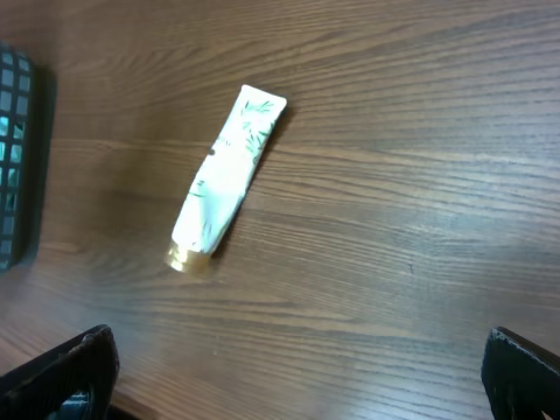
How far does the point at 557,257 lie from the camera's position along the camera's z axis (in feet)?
0.93

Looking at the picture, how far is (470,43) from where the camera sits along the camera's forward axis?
0.32m

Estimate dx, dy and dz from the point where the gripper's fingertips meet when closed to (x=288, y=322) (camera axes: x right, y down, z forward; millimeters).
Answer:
(5, 84, 305)

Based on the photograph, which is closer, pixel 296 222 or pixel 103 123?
pixel 296 222

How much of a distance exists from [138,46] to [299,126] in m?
0.29

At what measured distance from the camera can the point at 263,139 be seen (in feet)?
1.29

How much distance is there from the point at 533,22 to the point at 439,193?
15.7 cm

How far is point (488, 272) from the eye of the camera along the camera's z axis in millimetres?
307

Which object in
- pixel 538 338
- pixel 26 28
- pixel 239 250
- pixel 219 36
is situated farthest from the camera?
pixel 26 28

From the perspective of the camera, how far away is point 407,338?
338 mm

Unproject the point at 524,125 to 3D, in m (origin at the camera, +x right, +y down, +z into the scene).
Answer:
(0.200, -0.069, 0.298)

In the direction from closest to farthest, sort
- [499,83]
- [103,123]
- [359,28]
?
1. [499,83]
2. [359,28]
3. [103,123]

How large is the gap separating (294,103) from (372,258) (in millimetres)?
184

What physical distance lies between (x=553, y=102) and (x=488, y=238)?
0.393 ft

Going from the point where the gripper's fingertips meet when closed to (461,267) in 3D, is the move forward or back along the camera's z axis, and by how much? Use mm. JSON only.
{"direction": "forward", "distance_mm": 223}

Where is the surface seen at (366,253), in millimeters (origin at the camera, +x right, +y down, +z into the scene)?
(84, 42, 360)

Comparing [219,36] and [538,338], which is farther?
[219,36]

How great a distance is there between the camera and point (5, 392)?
0.06 metres

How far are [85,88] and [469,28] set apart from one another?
1.772 feet

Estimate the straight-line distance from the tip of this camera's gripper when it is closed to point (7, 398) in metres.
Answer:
0.06

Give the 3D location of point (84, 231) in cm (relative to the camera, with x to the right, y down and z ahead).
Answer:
(-29.3, 3.2, 58.0)

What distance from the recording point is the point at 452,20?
1.080 ft

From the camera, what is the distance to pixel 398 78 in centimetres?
35.2

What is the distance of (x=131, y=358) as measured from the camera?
20.39 inches

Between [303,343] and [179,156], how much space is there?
0.28 meters

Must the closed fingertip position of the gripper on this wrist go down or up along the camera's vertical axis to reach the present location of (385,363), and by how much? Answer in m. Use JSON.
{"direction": "down", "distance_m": 0.108}
